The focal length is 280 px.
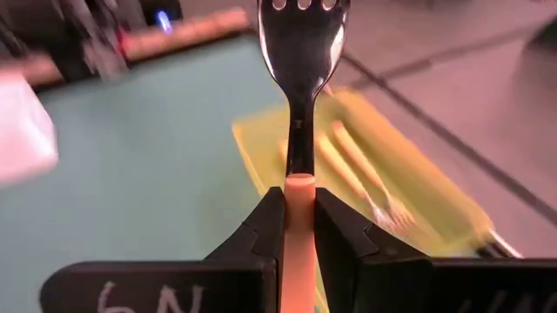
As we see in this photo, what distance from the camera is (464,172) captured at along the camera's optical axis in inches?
57.24

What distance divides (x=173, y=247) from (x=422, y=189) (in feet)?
0.981

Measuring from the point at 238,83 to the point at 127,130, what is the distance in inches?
8.27

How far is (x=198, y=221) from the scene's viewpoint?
1.143ft

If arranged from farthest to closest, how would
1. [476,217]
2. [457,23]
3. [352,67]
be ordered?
[457,23] → [352,67] → [476,217]

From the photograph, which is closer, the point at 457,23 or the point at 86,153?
the point at 86,153

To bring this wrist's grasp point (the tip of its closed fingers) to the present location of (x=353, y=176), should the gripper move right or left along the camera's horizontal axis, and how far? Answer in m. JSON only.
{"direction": "right", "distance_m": 0.091}

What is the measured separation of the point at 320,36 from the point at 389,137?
0.300 meters

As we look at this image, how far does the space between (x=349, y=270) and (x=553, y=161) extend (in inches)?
79.29

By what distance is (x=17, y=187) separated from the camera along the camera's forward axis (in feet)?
1.271

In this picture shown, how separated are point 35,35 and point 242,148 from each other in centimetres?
39.6

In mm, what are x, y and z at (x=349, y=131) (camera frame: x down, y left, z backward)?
(-32, -108, -426)

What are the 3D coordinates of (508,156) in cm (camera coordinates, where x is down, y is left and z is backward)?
(1.5, -125.0, -151.4)

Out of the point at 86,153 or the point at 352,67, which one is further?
the point at 352,67

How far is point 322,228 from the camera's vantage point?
3.49 inches

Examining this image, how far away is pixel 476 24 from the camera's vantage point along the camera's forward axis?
2.438 meters

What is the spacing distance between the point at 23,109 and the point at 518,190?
6.049 feet

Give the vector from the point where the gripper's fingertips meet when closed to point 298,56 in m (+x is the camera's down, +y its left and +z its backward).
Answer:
(-0.051, 0.003, 0.013)

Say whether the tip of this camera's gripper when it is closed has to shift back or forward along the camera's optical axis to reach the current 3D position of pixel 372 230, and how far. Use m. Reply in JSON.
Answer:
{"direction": "back", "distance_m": 0.038}

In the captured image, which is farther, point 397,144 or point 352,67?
point 352,67

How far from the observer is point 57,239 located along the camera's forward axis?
33.6cm

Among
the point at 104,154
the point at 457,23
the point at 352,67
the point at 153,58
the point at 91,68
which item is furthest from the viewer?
the point at 457,23

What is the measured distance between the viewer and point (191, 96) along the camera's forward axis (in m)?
0.510

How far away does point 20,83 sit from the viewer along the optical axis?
17.72 inches

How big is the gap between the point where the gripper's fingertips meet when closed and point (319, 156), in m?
0.309

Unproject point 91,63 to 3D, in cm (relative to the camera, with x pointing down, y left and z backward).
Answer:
(-17.0, 34.9, -53.0)

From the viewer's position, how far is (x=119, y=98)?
514 millimetres
